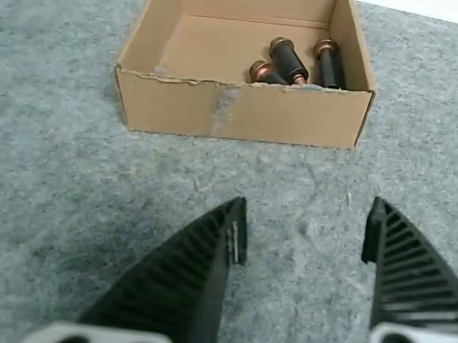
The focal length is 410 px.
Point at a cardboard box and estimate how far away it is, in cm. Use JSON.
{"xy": [211, 18], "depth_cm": 36.6}
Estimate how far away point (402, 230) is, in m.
0.11
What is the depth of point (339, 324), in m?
0.19
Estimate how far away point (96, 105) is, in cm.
27.8
